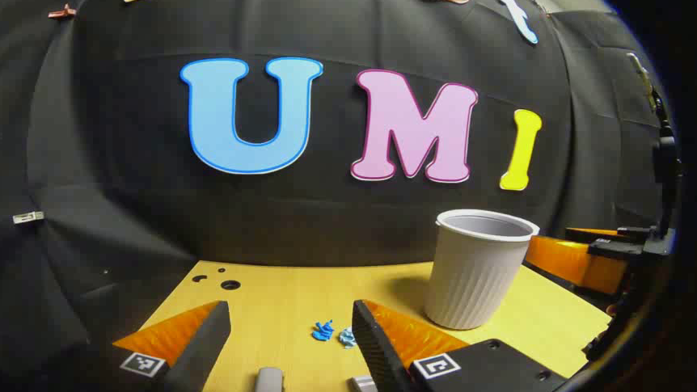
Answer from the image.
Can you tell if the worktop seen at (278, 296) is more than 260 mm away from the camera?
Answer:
yes
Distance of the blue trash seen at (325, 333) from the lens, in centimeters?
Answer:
That's 43.9 cm.
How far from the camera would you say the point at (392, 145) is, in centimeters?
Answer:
It's about 66.4 cm away.
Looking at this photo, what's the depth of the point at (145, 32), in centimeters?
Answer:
I'd estimate 39.7 cm.
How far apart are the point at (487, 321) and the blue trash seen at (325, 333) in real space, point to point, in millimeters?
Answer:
About 370 mm apart.
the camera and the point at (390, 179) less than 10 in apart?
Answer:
no
